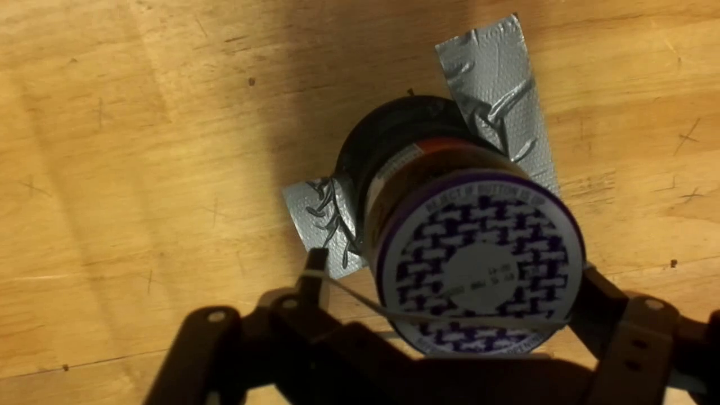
Find the depth of the jar located at x=450, y=267. Use cm.
13.5 cm
Looking at this photo, what's the depth of the elastic located at x=469, y=320? Use cm.
13.9 cm
Checking: how far is the black holder located at x=388, y=126 from my camera right now? Use cm.
23.6 cm
Report the depth value at the point at x=133, y=112. Use cm.
24.6 cm
How far does the camera sit from the point at x=689, y=58? Use cm.
24.3 cm
Report the depth value at the point at x=525, y=94. Use cm.
24.7 cm
